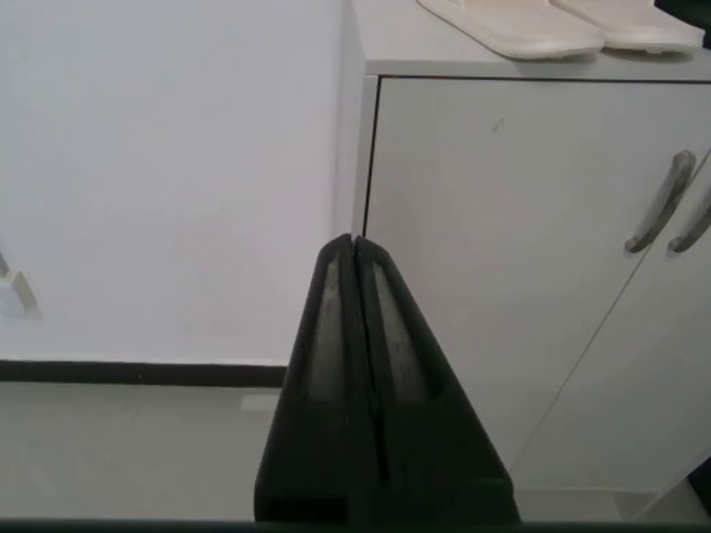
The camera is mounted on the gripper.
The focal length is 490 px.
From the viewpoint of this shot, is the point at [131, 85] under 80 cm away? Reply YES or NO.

YES

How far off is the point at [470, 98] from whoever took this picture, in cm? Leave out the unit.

33.5

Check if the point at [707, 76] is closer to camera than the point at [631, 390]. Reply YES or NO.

YES

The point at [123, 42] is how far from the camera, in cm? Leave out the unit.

55.8

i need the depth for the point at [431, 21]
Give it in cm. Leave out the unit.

37.3

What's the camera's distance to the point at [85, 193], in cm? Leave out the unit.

67.0

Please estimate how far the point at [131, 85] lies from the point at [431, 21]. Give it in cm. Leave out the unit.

41.0

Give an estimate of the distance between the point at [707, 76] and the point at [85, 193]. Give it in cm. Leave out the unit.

72.0

